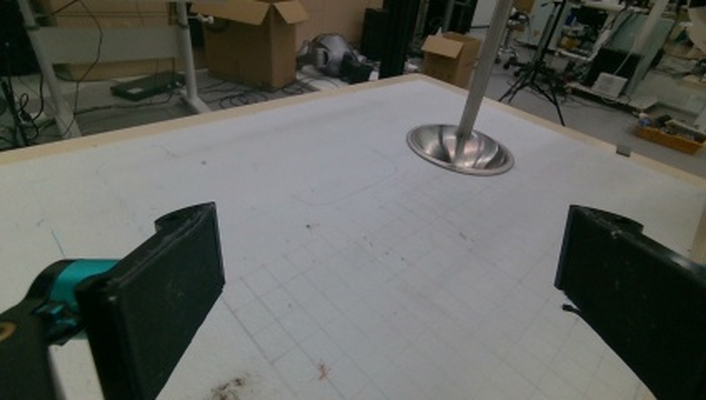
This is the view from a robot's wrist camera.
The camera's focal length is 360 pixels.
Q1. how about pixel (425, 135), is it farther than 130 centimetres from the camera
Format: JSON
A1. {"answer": false}

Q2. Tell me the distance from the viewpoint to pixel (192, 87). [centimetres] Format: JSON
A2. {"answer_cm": 188.5}

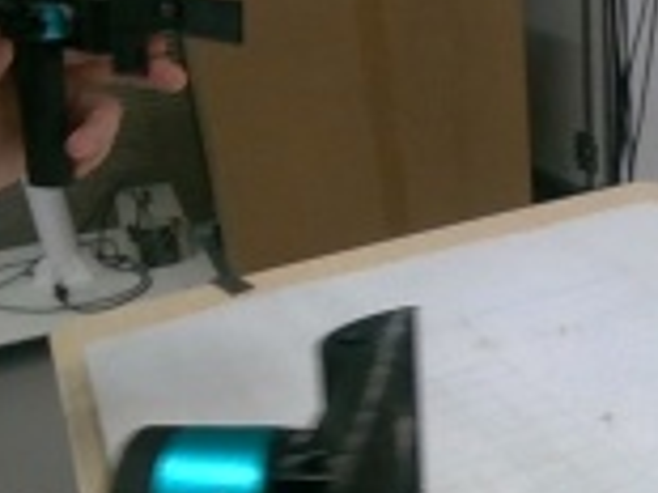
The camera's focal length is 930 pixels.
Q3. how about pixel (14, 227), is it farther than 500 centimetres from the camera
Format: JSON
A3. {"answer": false}

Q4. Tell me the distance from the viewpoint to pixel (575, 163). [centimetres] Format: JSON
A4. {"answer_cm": 241.4}

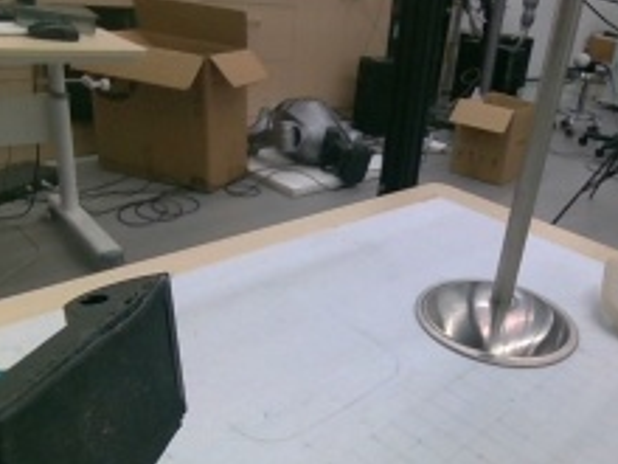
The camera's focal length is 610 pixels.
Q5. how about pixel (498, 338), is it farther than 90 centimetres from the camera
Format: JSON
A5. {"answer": false}

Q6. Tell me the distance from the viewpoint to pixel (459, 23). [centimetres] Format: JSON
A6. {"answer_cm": 360.5}

